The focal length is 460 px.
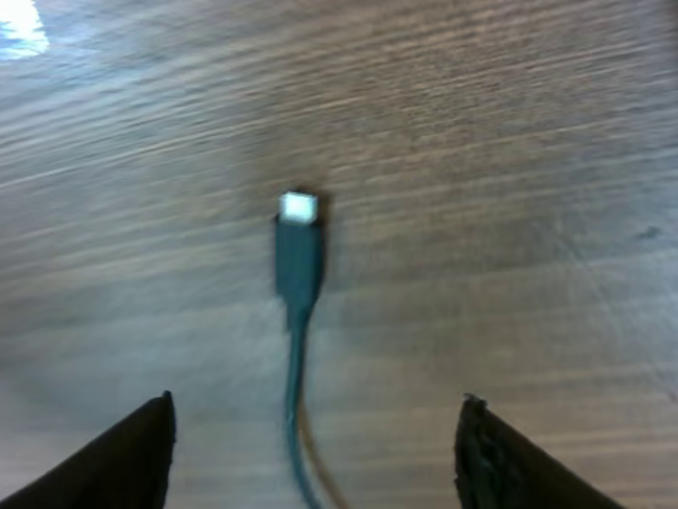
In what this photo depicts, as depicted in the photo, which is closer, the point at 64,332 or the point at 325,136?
the point at 325,136

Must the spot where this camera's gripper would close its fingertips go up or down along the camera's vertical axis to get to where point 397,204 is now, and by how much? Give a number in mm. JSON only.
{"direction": "up", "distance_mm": 46}

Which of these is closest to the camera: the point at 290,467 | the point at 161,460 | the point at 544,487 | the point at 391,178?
the point at 544,487

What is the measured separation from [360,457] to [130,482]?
9.9 centimetres

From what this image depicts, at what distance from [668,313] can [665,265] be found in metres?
0.014

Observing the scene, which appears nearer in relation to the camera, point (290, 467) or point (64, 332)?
point (64, 332)

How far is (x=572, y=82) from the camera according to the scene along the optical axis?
0.305ft

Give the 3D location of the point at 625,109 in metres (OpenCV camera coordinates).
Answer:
(0.058, -0.029, 0.094)

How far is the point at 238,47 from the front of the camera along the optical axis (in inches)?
3.74

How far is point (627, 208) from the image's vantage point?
105 mm

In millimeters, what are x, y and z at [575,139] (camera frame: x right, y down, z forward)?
(50, -24, 98)

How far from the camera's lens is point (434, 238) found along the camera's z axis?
11.3 centimetres

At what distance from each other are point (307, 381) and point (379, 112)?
8.3cm

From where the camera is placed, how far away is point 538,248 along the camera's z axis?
11.1 centimetres

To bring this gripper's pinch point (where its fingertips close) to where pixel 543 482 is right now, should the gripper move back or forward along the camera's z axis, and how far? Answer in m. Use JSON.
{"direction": "back", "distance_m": 0.032}

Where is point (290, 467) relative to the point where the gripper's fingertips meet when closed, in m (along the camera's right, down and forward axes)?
(-0.012, 0.041, 0.068)

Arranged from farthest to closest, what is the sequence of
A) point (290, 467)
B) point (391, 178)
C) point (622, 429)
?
1. point (290, 467)
2. point (622, 429)
3. point (391, 178)

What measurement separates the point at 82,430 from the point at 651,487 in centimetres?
19.5

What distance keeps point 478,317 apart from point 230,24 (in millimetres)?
92

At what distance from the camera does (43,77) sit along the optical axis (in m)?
0.102

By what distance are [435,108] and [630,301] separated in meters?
0.069

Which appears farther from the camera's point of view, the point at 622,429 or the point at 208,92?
the point at 622,429

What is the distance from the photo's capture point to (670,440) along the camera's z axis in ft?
0.451

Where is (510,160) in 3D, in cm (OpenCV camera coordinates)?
(3.7, -2.1, 10.2)

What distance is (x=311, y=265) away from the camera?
11.5 centimetres

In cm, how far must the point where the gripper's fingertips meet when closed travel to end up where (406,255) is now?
4.6

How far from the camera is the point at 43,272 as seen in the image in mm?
130
